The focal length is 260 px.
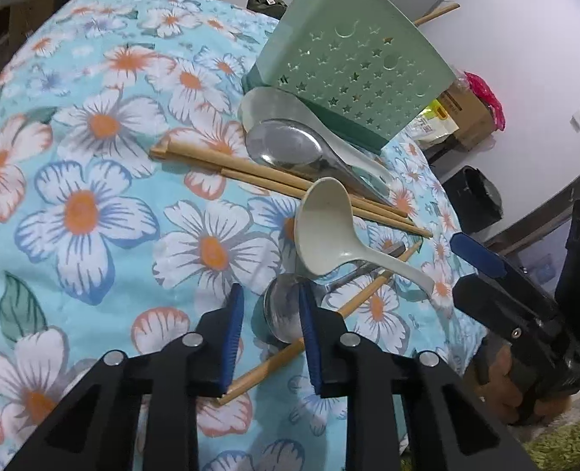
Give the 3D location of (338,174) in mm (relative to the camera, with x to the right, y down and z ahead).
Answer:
(37, -47, 195)

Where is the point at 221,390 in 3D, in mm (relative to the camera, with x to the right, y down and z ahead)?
(-19, 45, 65)

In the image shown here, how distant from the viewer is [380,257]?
0.585 feet

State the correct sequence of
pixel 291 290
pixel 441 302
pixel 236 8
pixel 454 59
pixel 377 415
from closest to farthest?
pixel 377 415
pixel 291 290
pixel 441 302
pixel 236 8
pixel 454 59

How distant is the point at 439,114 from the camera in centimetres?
121.9

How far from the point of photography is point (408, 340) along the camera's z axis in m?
0.172

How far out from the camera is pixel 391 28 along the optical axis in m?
0.152

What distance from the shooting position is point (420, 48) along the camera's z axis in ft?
0.562

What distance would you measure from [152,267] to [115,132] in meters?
0.077

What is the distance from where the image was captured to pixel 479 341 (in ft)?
0.845

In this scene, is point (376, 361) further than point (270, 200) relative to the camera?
No

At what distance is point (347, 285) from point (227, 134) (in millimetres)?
126

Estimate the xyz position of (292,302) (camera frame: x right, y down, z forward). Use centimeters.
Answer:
(0.1, 3.4, 13.0)

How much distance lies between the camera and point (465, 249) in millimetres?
180

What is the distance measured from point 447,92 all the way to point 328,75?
1556 millimetres

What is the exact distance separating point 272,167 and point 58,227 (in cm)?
13.5

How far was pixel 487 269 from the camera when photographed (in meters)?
0.171

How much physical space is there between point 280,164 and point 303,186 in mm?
22

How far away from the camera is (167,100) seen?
5.34 inches

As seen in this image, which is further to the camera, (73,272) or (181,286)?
(181,286)

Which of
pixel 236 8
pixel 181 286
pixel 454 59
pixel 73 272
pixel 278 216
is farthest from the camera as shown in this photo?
pixel 454 59

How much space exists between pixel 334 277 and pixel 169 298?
10.0cm
